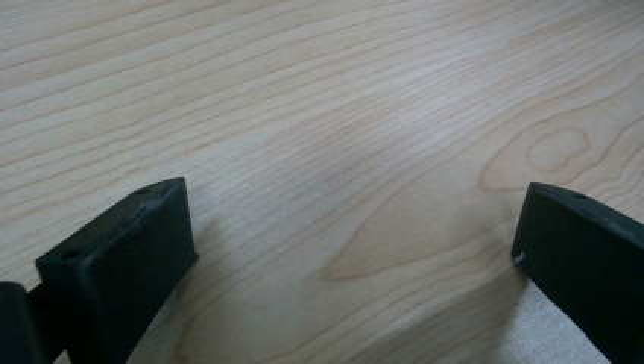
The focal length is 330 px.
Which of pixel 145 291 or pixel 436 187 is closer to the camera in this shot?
pixel 145 291

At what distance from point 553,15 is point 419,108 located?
80mm

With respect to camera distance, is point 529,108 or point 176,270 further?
point 529,108

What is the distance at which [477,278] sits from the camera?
95 mm

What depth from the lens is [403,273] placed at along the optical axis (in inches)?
3.75

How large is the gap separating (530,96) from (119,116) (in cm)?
15.0

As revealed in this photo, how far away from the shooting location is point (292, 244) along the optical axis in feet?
0.322

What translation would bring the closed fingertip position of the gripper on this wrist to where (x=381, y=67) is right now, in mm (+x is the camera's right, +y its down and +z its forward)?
(13, -52, 13)

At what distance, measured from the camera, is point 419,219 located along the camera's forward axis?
0.102 metres

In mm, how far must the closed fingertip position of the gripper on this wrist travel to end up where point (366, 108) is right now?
35

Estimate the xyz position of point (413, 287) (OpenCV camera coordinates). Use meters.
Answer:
(0.026, 0.030, 0.094)

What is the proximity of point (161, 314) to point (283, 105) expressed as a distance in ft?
0.250

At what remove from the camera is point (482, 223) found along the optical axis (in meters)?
0.102

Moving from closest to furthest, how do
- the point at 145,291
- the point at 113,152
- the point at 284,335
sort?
1. the point at 145,291
2. the point at 284,335
3. the point at 113,152

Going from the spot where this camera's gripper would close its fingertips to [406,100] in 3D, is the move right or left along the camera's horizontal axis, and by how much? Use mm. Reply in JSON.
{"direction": "right", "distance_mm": 21}

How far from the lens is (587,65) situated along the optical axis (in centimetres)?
12.8

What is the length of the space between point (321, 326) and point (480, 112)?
0.298ft

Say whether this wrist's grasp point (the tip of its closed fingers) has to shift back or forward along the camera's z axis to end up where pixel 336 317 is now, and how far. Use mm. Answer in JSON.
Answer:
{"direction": "back", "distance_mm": 23}

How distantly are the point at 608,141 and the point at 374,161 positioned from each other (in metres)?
0.083

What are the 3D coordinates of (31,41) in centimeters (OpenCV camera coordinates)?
(-11.5, -5.6, 13.0)

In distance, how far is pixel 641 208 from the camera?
0.104 m

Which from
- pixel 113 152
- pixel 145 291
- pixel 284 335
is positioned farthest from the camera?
pixel 113 152

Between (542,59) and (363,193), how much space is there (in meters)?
0.094

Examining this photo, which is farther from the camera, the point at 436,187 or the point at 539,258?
the point at 436,187

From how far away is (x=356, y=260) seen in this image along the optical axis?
0.317 feet

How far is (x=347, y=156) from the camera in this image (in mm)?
110

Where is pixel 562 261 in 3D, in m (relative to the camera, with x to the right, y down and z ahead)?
(0.053, 0.017, 0.072)
